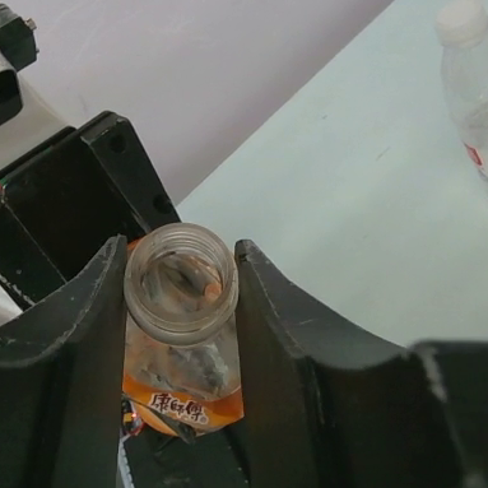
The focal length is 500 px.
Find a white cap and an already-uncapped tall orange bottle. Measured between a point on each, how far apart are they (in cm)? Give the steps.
White cap: at (464, 22), depth ≈ 33.9 cm
Already-uncapped tall orange bottle: at (180, 370), depth ≈ 14.4 cm
Difference across the image ≈ 25.5 cm
Depth difference = 33.9 - 14.4 = 19.5 cm
Total distance = √(difference across the image² + depth difference²) = √(25.5² + 19.5²) = 32.1 cm
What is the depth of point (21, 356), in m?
0.065
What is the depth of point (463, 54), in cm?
35.9
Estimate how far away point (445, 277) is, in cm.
46.8
